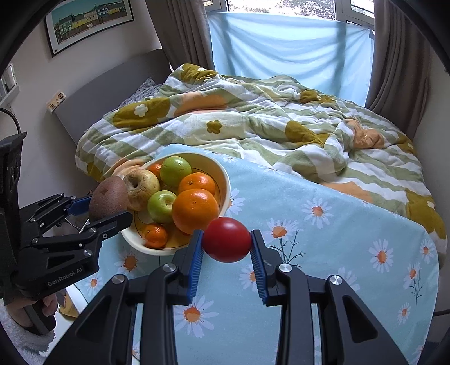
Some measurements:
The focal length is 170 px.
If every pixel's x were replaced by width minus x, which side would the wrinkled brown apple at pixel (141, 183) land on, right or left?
Right.
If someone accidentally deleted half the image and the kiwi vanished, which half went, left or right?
Left.
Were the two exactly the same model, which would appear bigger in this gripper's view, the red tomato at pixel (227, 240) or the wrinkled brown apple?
The red tomato.
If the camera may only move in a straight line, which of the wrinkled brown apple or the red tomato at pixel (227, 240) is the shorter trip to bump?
The red tomato.
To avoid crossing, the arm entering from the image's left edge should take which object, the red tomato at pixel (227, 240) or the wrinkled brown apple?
The wrinkled brown apple.
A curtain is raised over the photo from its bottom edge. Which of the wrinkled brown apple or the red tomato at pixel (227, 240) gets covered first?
The red tomato.
